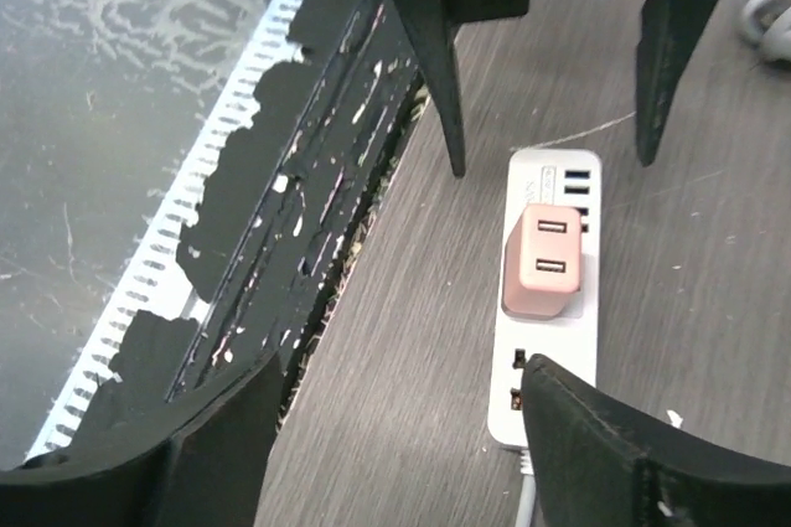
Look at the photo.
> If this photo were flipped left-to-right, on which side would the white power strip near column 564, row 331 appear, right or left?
left
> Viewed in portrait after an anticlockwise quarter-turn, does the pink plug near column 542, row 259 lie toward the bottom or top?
top
